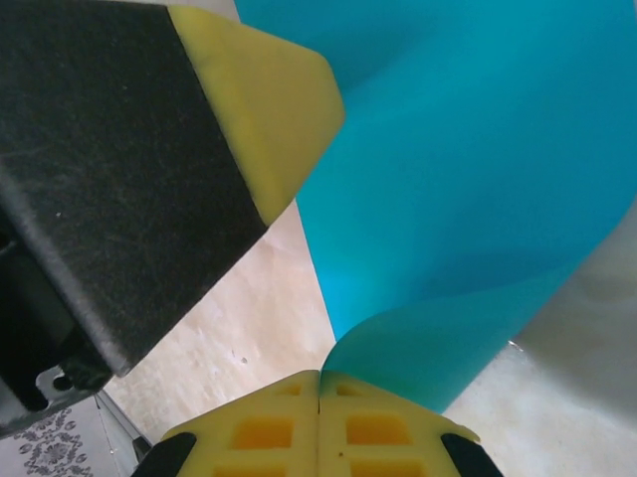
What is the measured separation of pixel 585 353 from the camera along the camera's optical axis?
0.084 metres

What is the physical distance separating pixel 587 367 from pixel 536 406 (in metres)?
0.018

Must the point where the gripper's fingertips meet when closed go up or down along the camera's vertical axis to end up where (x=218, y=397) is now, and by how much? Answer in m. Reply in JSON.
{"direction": "down", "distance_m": 0.059}

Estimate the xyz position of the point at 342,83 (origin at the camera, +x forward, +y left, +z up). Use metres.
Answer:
(0.110, -0.007, 0.045)

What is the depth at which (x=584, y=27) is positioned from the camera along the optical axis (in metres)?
0.070

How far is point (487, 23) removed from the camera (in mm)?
81

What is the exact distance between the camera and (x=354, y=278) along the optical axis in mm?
128

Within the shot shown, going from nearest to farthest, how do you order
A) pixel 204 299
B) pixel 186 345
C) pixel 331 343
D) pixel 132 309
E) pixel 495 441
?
pixel 132 309 → pixel 495 441 → pixel 331 343 → pixel 204 299 → pixel 186 345

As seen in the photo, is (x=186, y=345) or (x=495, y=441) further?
(x=186, y=345)

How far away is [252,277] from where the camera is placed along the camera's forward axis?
17.2 centimetres

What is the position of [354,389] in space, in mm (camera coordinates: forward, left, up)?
(80, -7, -30)

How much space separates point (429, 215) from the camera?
4.05 inches

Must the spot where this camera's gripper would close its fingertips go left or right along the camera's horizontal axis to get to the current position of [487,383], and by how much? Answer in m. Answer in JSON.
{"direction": "right", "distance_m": 0.044}

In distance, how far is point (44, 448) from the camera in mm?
549

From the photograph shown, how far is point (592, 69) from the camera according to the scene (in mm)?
71

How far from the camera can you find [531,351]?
0.092 meters

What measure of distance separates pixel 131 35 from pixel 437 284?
0.089 metres

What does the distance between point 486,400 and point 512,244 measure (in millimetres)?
45

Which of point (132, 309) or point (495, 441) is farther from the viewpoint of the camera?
point (495, 441)

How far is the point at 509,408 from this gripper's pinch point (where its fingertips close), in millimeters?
49

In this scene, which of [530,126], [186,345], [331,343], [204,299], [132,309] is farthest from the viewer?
[186,345]

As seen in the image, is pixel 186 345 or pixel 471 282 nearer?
pixel 471 282

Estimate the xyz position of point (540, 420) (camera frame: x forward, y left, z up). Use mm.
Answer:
(95, -54, -44)

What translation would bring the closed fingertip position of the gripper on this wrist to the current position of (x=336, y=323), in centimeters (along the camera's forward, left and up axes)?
(4.6, -0.6, 0.7)

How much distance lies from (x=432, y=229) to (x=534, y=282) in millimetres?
28

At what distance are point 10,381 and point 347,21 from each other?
0.352 feet

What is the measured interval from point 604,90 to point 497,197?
28 mm
